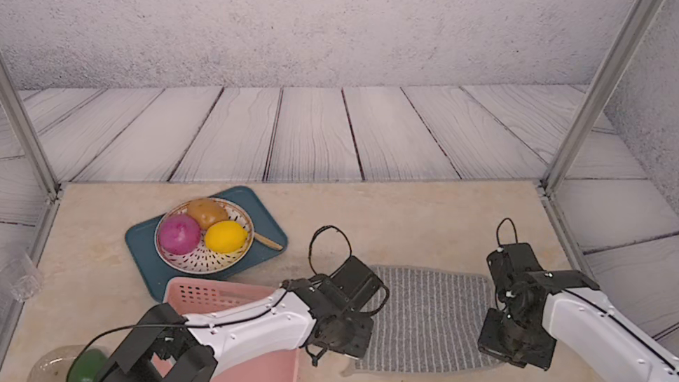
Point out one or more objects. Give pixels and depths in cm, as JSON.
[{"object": "clear plastic cup", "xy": [12, 266], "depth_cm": 104.8}, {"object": "teal rectangular tray", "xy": [262, 222], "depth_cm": 115.4}, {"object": "yellow toy lemon", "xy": [223, 236], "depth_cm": 108.3}, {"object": "brown toy fruit", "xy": [207, 212], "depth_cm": 111.0}, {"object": "purple toy fruit", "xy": [178, 233], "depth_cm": 105.7}, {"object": "patterned ceramic plate", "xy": [201, 261], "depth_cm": 108.4}]
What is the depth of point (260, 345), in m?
0.60
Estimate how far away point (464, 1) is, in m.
0.95
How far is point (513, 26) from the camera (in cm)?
98.0
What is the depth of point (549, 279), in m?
0.65
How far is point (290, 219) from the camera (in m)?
1.18
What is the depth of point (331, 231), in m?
0.76
